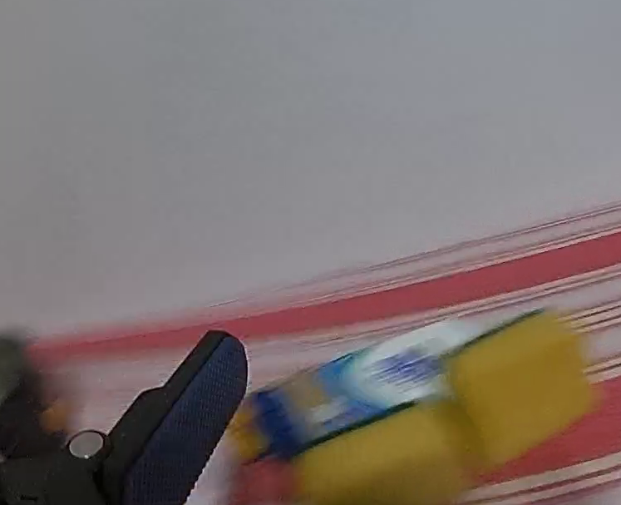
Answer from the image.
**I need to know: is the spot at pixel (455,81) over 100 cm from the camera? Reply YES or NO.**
NO

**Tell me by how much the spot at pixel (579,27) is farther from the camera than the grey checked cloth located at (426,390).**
I can't tell, because I don't see any grey checked cloth.

